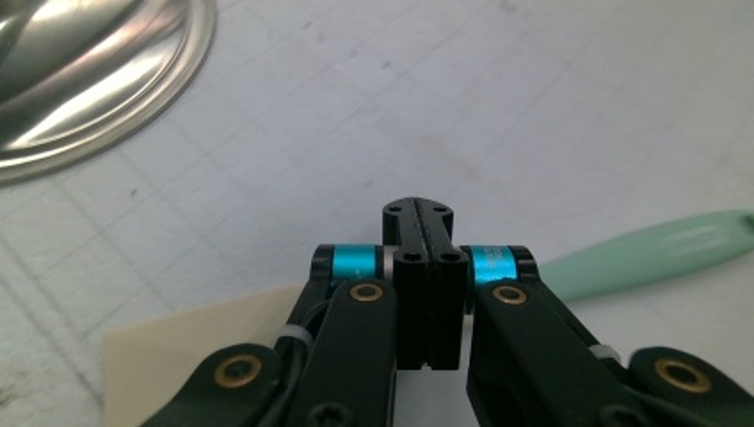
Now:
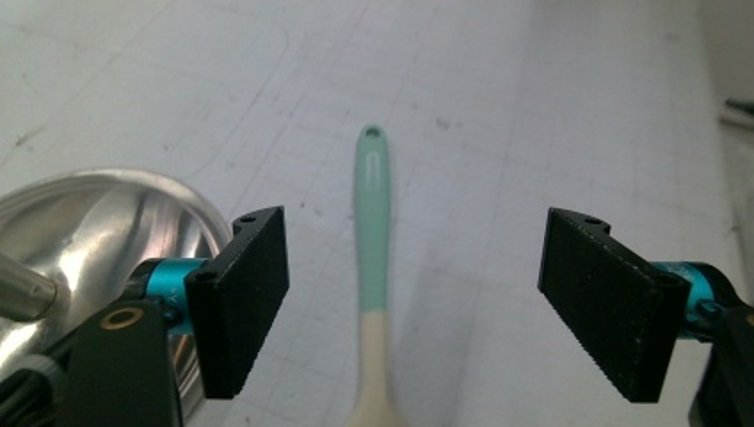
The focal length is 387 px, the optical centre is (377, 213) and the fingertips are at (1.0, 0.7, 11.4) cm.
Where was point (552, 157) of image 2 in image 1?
[629, 82]
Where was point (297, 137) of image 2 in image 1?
out of view
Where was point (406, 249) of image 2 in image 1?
[397, 105]
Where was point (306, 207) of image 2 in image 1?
[310, 28]
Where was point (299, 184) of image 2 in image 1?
[315, 6]
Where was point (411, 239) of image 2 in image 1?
[411, 98]
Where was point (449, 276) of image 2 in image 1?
[436, 149]
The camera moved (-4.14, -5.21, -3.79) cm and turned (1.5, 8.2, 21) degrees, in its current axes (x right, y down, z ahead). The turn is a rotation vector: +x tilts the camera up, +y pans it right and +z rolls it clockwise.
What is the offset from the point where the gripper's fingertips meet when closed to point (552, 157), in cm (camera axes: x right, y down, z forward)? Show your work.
Same point in image 1: (629, 82)
Lens distortion: small
Without the rotation = (629, 82) rotated by (-1.5, -8.2, -21) degrees = (500, 36)
Parallax in y = 36 − 157 = -121 px
Pixels from centre = 36 − 213 = -177 px
Depth = (focal length × move down − pixels from centre × move ahead) ÷ parallax = (387 × (-5.21) − (-177) × (-3.79)) ÷ (-121) = (-2016.27 − 670.83) ÷ (-121) = -2687.1 ÷ (-121) = 22.2 cm
Right of the camera = (x − centre x) × depth ÷ focal length = (552 − 377) × 22.2 ÷ 387 = 10.0 cm
Down from the camera = (y − centre y) × depth ÷ focal length = (157 − 213) × 22.2 ÷ 387 = -3.2 cm
Offset = (right, down, depth) − fingertips = (10.0, -3.2, 22.2) − (1.0, 0.7, 11.4) = (9.0, -3.9, 10.8) cm
Between the fingers? no
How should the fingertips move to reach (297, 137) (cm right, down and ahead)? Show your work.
Same point in image 1: out of view, so can't triangulate
Depth by eye ≈ 22.0 cm
Right of the camera = (x − centre x) × depth ÷ focal length = (297 − 377) × 22.0 ÷ 387 = -4.5 cm
Down from the camera = (y − centre y) × depth ÷ focal length = (137 − 213) × 22.0 ÷ 387 = -4.3 cm
Offset = (right, down, depth) − fingertips = (-4.5, -4.3, 22.0) − (1.0, 0.7, 11.4) = (-5.5, -5.0, 10.6) cm
Between the fingers? no
